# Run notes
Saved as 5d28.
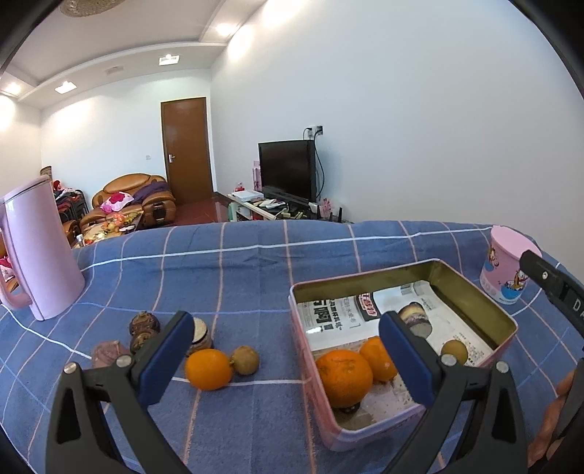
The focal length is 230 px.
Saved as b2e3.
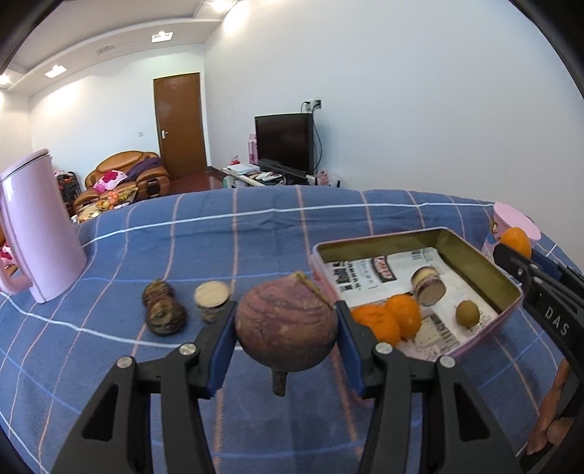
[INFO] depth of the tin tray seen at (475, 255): 200 mm
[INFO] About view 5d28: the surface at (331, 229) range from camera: 303 mm
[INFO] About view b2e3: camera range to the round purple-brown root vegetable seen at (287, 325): 86 mm
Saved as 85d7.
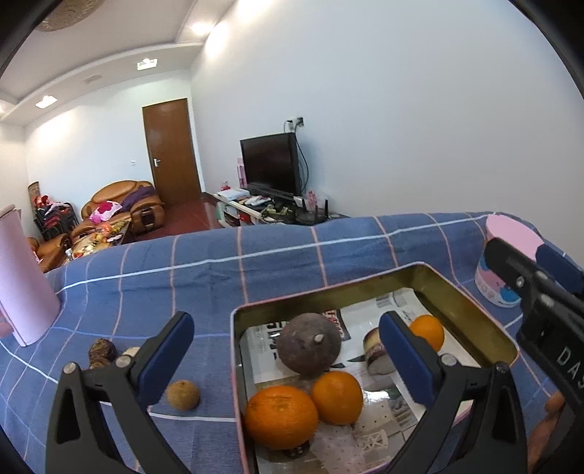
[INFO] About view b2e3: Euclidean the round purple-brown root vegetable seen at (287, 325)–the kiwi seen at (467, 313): 191 mm
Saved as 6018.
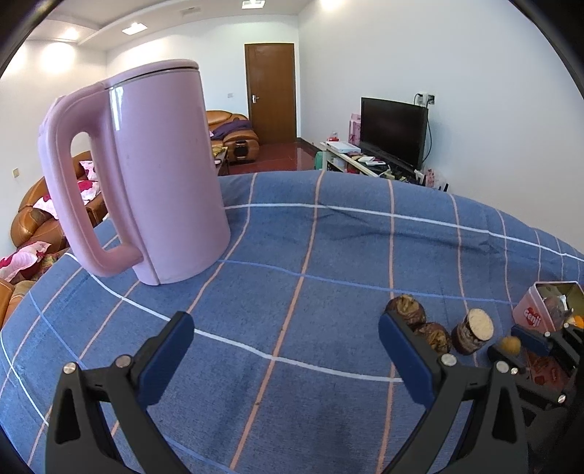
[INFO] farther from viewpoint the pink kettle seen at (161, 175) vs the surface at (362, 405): the pink kettle seen at (161, 175)
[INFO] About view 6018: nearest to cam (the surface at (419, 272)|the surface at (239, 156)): the surface at (419, 272)
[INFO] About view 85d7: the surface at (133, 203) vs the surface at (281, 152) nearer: the surface at (281, 152)
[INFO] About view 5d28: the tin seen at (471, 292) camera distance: 184 mm
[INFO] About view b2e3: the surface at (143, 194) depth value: 2560 mm
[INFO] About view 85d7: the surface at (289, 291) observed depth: 240 mm
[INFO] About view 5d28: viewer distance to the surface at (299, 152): 1486 mm
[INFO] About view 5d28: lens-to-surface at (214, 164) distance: 3908 mm
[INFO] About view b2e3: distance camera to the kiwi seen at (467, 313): 155 mm
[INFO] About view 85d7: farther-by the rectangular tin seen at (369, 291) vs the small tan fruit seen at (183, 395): 80 mm
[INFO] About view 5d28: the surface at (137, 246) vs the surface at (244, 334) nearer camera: the surface at (244, 334)
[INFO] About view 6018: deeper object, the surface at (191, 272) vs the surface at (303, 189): the surface at (303, 189)
